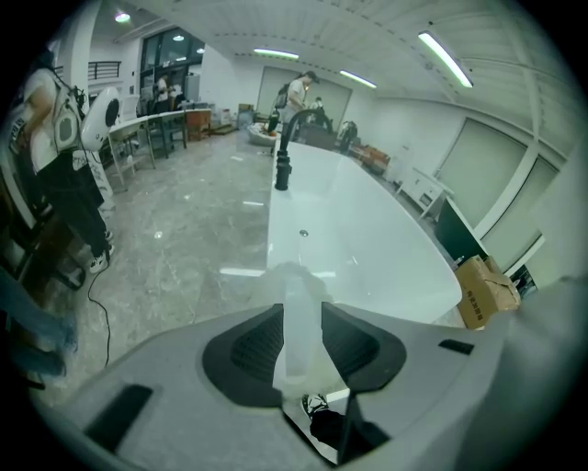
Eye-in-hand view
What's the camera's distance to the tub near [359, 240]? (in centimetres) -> 91.6 centimetres.
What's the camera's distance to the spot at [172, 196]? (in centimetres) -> 111.7 centimetres.
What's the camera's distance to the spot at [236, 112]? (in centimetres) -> 372.5 centimetres.
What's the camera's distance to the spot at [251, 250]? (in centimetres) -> 93.5 centimetres.
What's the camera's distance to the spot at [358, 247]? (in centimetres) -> 90.9 centimetres.
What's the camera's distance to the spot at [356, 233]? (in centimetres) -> 95.7 centimetres.
